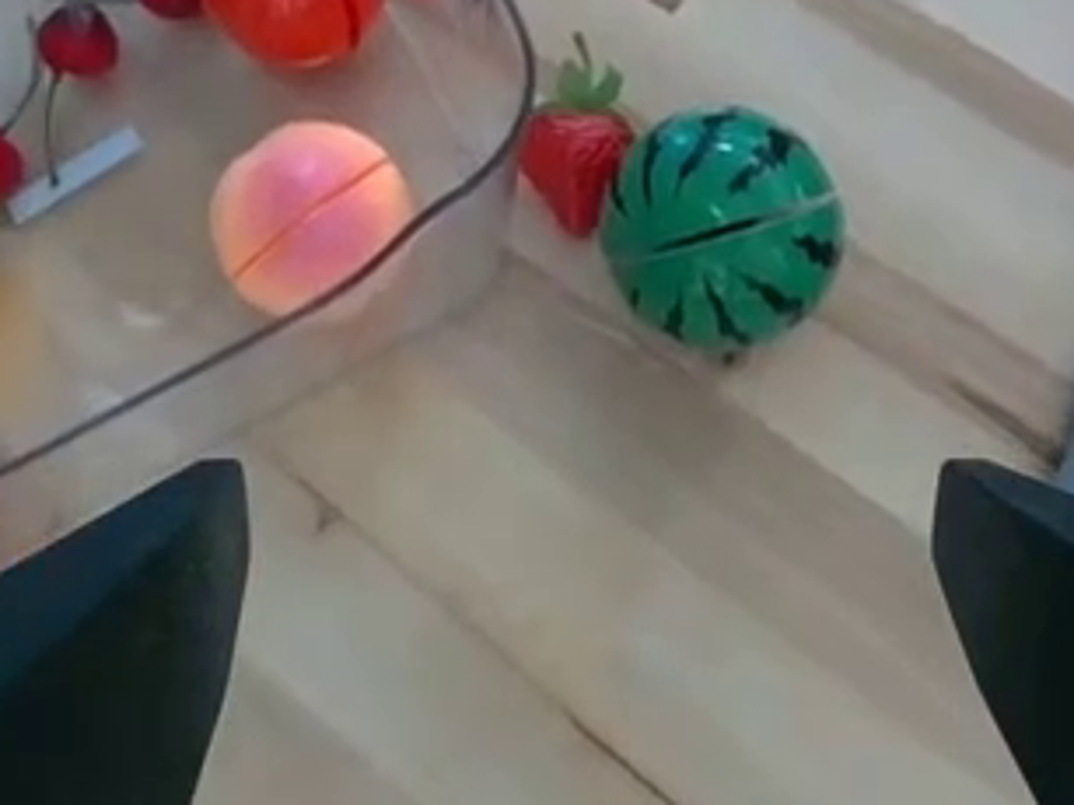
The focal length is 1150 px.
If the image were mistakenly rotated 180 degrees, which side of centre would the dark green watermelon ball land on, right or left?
left
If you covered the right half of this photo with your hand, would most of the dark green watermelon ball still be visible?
no
